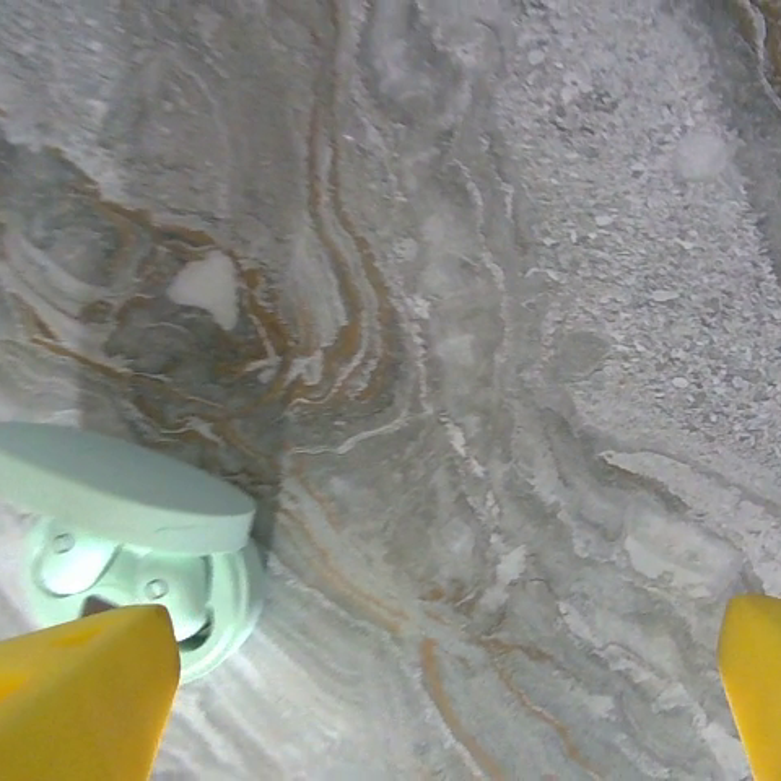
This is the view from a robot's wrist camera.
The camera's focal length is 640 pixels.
(1) What's the left-right separation from the fingertips to the small oval charging case @ x=137, y=527 (m)?
Solution: Around 0.055 m left.
(2) Distance from the jaw tips to the small oval charging case @ x=137, y=527 along the approach axis (m)?
Solution: About 0.023 m.
